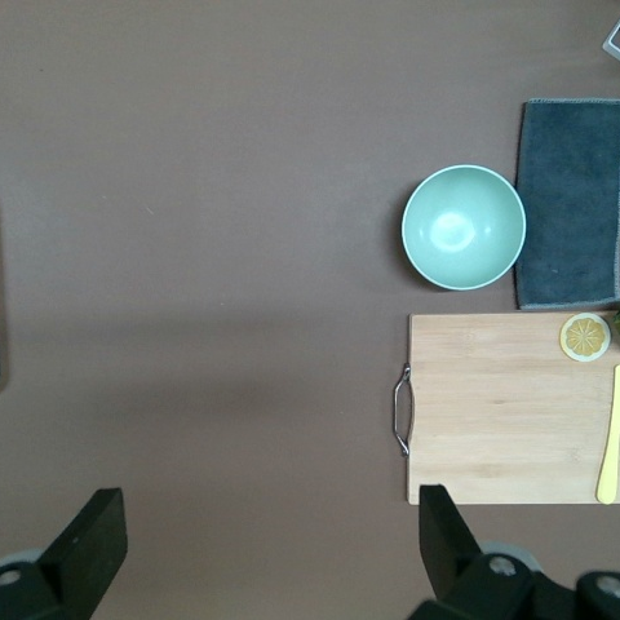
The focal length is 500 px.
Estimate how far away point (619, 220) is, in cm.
58.0
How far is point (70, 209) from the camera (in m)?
0.593
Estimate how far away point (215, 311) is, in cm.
60.3
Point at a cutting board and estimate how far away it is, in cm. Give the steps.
Pixel: (512, 416)
Edge pixels: (547, 313), (547, 503)
Apparent size = 503 - 313 = 190 px
True size ≈ 23.5 cm
Distance = focal length × true size / apparent size = 500 × 23.5 / 190 = 61.8 cm
